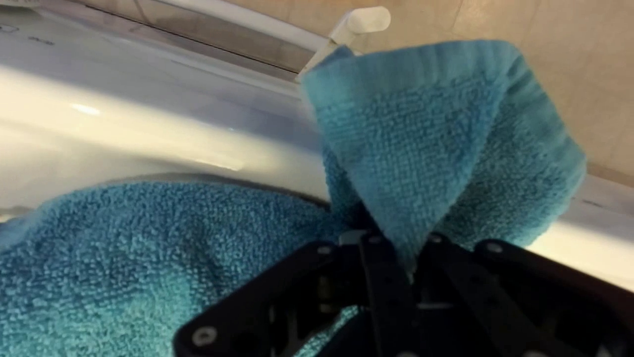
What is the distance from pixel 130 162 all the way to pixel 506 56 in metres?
0.161

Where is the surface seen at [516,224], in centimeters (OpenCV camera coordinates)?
(8.0, 1.8, 14.8)

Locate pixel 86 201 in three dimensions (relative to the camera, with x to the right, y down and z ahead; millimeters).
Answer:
(-92, 8, 144)

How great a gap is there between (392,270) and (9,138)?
6.33 inches

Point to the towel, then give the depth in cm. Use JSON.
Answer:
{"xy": [411, 134], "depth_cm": 13.2}

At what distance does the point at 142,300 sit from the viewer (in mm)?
126

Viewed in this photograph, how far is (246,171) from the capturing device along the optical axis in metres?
0.160

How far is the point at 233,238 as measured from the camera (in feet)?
0.459

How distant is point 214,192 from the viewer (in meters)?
0.151

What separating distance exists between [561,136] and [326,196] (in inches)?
3.92

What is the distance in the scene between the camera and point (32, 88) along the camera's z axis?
142 mm

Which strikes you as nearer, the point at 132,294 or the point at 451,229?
the point at 132,294

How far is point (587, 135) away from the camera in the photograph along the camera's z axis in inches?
47.54

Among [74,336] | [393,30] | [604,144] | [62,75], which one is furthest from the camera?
[604,144]

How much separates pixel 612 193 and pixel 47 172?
13.79 inches

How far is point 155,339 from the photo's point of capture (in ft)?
0.419

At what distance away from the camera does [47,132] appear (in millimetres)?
149

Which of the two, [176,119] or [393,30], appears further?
[393,30]
